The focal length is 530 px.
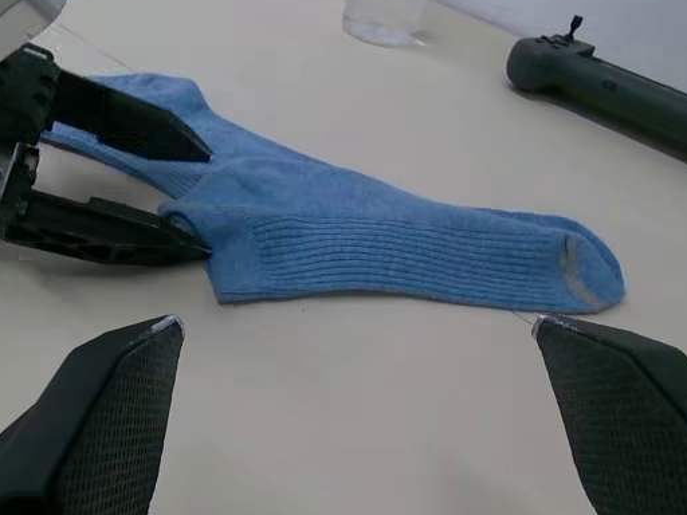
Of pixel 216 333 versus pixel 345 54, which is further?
pixel 345 54

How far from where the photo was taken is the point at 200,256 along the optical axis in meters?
0.220

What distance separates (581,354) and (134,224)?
166 mm

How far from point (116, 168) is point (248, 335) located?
123 millimetres

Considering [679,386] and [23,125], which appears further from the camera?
[23,125]

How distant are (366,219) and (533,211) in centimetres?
12.2

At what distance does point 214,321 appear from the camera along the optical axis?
0.663ft

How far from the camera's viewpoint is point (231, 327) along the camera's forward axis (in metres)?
0.201

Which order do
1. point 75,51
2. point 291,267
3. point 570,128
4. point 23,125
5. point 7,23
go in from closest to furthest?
1. point 7,23
2. point 23,125
3. point 291,267
4. point 75,51
5. point 570,128

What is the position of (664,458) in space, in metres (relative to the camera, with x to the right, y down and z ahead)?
(0.040, 0.025, 0.066)

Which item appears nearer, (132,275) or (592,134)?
(132,275)

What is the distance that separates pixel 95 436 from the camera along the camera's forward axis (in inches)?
2.40

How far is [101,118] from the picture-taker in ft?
0.780

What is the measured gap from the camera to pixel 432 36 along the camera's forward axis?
1.776ft

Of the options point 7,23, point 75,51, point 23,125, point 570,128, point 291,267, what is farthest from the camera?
point 570,128

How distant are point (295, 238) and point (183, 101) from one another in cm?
13.6

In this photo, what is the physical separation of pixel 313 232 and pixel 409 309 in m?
0.056

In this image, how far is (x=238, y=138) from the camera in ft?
0.981

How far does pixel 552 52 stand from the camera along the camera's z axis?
474 mm

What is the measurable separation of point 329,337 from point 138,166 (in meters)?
0.132

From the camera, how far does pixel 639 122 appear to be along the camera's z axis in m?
0.472

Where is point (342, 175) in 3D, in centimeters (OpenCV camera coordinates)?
(-0.1, -4.4, 28.7)

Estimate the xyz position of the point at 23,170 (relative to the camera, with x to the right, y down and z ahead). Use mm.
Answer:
(-115, -31, 182)
